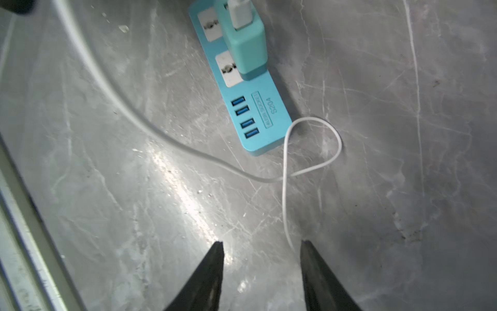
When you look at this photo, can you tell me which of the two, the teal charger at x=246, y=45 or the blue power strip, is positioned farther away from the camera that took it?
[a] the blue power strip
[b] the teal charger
[a] the blue power strip
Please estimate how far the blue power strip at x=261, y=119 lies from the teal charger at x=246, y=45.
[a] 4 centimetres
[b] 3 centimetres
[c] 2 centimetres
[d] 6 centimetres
[d] 6 centimetres
